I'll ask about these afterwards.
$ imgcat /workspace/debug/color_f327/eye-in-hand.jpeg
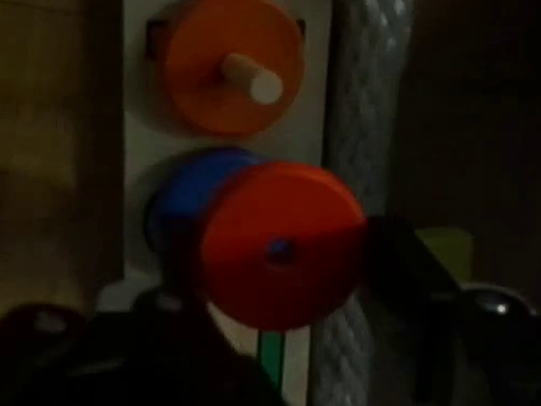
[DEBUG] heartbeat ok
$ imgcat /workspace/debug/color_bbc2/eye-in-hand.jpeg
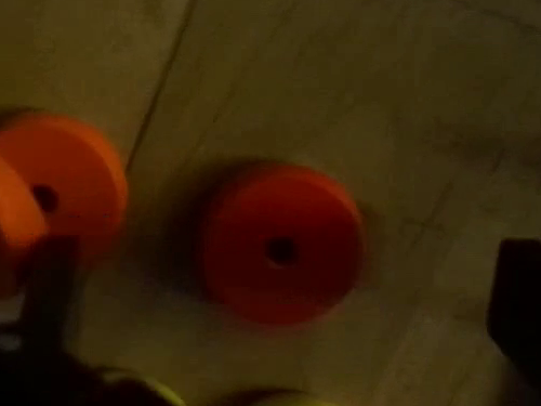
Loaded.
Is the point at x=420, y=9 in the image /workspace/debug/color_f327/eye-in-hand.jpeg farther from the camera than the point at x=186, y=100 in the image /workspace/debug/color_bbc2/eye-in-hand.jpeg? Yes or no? Yes
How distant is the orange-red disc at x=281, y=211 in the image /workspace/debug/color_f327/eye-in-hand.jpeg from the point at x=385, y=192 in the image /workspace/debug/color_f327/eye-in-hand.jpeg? 6.7 cm
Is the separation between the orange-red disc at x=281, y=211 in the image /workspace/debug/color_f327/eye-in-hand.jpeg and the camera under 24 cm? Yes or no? Yes
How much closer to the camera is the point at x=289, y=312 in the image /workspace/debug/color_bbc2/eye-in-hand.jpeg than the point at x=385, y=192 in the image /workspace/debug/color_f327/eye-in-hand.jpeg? 4.3 cm
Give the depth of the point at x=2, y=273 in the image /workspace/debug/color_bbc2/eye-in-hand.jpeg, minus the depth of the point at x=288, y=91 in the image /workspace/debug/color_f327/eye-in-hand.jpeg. -3.8 cm
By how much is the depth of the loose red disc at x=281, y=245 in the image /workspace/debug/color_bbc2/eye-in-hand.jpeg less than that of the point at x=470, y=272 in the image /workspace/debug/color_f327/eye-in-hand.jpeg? 7.0 cm
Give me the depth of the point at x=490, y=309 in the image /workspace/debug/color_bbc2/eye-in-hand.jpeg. 17.5 cm
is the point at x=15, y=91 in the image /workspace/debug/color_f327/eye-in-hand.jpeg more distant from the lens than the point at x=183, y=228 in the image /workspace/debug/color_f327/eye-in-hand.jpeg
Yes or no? Yes
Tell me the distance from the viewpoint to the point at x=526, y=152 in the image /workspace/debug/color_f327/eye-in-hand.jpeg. 24.4 cm
